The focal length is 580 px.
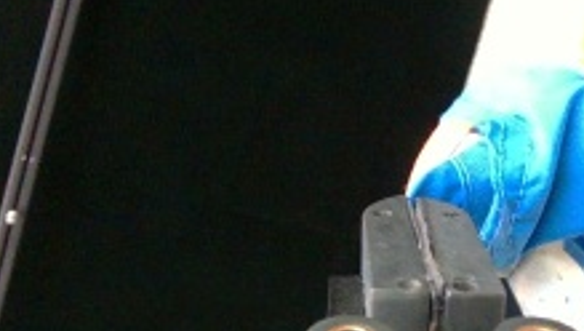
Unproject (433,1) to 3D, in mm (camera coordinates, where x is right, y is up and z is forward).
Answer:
(298, 343, 1213)

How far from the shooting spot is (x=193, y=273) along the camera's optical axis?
121.7 centimetres

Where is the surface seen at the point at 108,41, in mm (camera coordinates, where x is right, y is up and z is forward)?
(-321, 218, 1089)

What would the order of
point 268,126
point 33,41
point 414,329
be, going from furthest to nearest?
point 268,126, point 33,41, point 414,329

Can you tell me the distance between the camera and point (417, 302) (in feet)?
0.261

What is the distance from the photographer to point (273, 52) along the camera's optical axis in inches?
45.67

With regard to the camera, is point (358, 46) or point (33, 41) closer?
point (33, 41)

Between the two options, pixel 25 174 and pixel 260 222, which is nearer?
pixel 25 174

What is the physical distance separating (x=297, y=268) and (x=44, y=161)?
539mm

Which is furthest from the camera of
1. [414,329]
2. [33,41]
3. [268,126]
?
[268,126]

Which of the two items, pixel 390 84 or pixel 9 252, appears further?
pixel 390 84

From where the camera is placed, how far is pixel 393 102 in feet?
4.071

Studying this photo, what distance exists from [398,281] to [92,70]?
1.089m

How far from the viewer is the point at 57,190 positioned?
111.3cm

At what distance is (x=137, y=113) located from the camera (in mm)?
1124

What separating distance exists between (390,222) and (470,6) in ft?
4.061

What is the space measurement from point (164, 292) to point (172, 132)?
33.1cm

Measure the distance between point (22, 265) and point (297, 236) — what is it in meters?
0.527

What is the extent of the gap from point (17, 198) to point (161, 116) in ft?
0.945

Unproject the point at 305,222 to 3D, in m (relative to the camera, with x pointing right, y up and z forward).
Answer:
(0.032, -0.124, 1.253)

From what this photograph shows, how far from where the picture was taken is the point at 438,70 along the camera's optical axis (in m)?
1.252

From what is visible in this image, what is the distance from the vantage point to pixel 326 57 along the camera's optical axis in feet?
3.894

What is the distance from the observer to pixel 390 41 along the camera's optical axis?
1.210m
